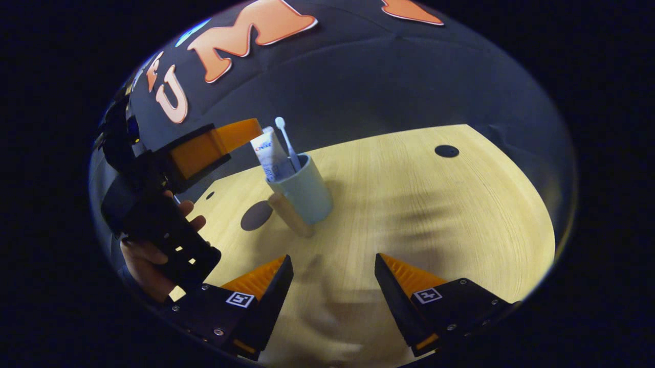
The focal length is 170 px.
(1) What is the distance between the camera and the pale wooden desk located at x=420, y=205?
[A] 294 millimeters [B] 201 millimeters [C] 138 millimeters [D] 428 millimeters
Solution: [B] 201 millimeters
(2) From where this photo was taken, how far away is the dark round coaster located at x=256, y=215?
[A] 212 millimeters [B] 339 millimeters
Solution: [B] 339 millimeters
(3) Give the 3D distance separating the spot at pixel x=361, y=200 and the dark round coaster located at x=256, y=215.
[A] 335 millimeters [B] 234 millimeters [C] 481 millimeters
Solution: [B] 234 millimeters
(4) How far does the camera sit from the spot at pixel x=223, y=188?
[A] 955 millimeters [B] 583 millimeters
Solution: [B] 583 millimeters
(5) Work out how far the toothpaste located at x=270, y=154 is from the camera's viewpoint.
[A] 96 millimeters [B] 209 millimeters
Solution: [B] 209 millimeters
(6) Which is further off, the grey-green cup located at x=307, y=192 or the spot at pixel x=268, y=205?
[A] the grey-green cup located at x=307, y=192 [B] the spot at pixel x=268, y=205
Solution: [B] the spot at pixel x=268, y=205
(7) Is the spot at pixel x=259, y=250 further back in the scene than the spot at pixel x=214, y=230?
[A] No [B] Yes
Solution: [A] No
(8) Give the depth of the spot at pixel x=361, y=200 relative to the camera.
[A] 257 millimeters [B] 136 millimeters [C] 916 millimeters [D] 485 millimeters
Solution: [A] 257 millimeters
